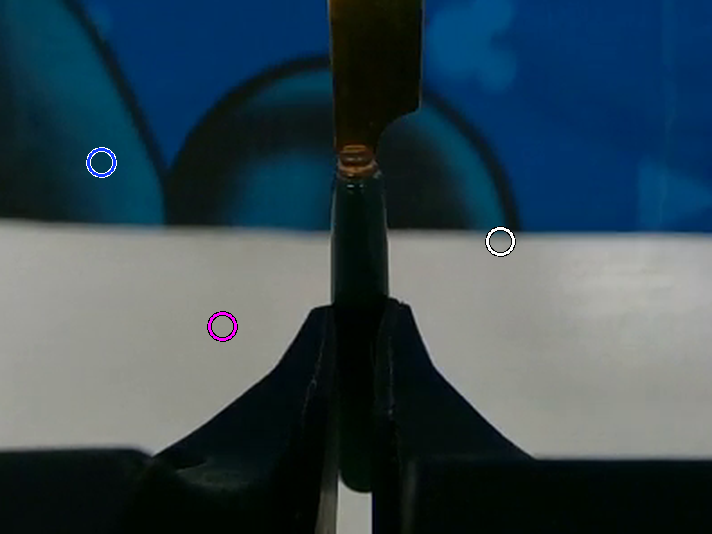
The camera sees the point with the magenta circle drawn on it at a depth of 0.307m.
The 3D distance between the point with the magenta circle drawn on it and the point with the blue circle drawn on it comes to 0.083m.
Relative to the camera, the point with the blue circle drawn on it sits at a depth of 0.290m.
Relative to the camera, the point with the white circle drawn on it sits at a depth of 0.279m.
